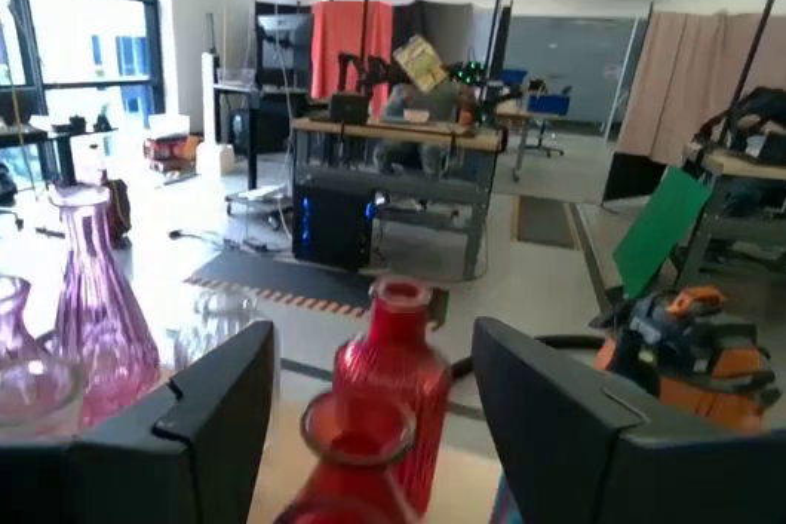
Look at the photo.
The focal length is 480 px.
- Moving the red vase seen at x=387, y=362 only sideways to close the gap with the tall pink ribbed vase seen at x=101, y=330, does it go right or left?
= left
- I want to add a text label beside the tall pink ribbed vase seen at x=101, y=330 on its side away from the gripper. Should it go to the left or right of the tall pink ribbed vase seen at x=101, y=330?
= left
